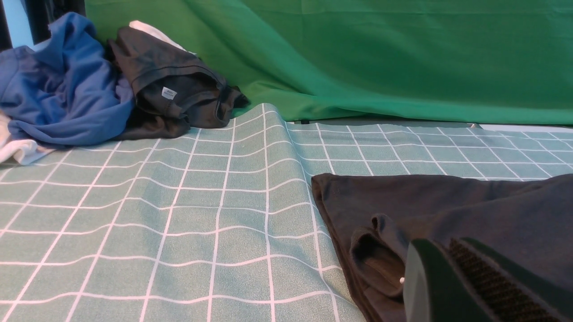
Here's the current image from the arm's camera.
Looking at the spot at (16, 200) and the spot at (151, 165), what sits nearer the lens is the spot at (16, 200).
The scene depth at the spot at (66, 197) is 417 millimeters.
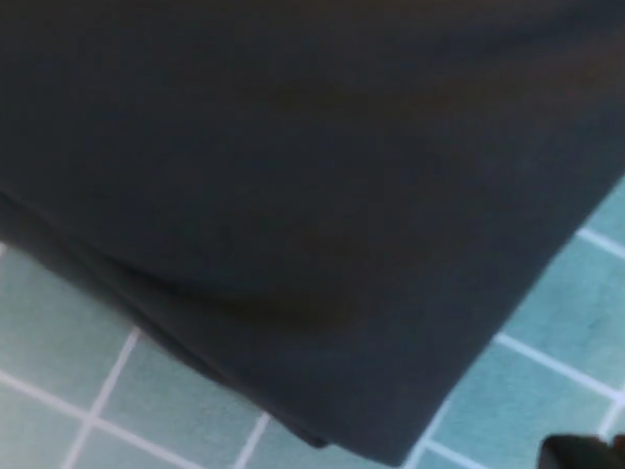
The scene depth at the spot at (86, 245) is 268 millimeters.
